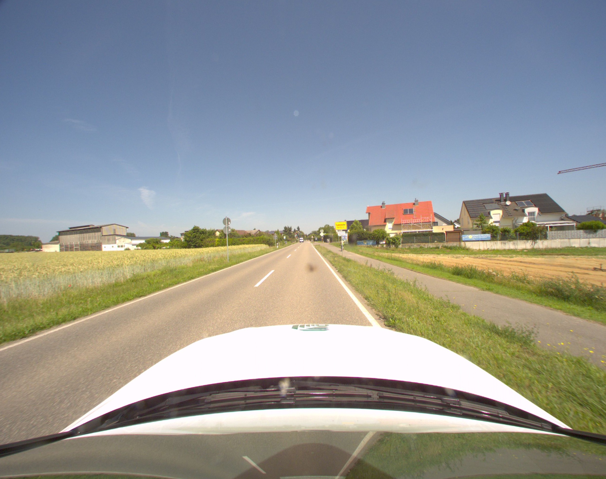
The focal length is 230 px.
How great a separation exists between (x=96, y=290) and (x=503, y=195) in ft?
216

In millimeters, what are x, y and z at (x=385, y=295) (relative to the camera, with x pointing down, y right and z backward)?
(1450, 2015, -5856)

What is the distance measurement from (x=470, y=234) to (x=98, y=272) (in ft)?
155

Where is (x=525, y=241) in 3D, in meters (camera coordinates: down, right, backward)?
(0.52, 34.77, -36.05)

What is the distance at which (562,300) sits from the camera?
6433 millimetres

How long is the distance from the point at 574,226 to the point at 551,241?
37.0 ft

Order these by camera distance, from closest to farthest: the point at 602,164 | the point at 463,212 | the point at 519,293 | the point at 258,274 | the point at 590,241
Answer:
the point at 519,293
the point at 258,274
the point at 590,241
the point at 463,212
the point at 602,164

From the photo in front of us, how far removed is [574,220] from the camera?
4079 cm

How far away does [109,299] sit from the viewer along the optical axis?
256 inches

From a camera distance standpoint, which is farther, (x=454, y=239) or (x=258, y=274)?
(x=454, y=239)

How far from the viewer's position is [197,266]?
564 inches

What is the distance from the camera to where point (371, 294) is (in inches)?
222

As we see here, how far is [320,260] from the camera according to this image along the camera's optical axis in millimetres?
16207

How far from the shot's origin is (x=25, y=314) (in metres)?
5.26

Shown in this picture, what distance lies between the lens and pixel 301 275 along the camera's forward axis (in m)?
9.81

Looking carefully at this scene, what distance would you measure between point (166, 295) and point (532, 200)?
6573 cm

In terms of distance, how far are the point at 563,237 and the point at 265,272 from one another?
46.9 m

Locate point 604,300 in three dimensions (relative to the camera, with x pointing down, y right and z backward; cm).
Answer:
(156, 754, -575)

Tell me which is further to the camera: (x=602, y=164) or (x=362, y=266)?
(x=602, y=164)

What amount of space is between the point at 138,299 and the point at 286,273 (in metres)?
5.64

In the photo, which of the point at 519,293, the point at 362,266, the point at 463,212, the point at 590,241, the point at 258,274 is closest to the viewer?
the point at 519,293

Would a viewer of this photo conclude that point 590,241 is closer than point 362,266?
No

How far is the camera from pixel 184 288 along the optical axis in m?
8.02
